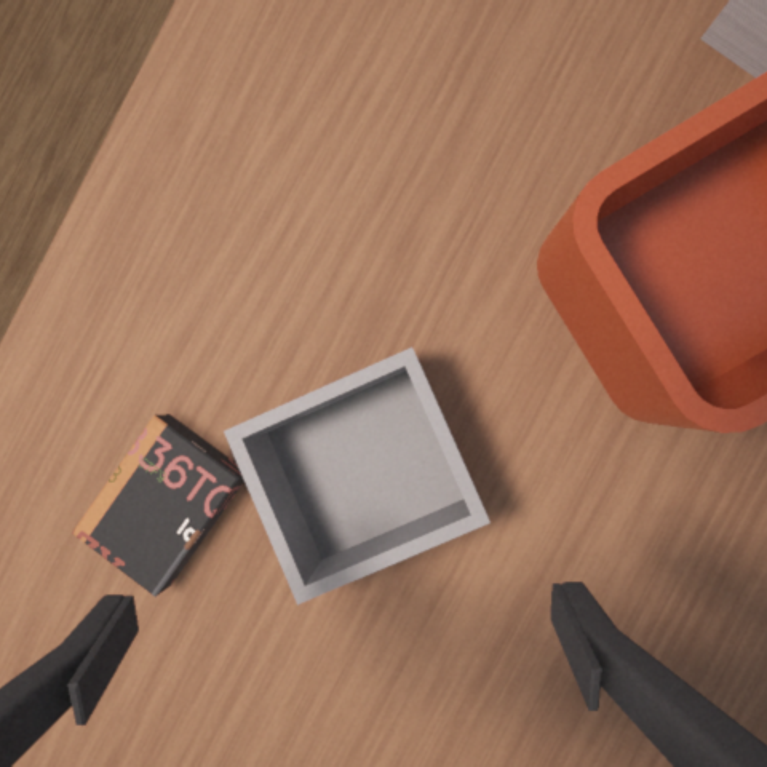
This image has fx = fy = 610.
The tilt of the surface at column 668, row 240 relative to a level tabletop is 0°.
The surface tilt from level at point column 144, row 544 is 0°.
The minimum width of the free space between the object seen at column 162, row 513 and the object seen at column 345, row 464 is 0.4 in.
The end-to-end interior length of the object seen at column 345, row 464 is 2.5 in.
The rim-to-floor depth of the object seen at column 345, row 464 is 1.4 in.
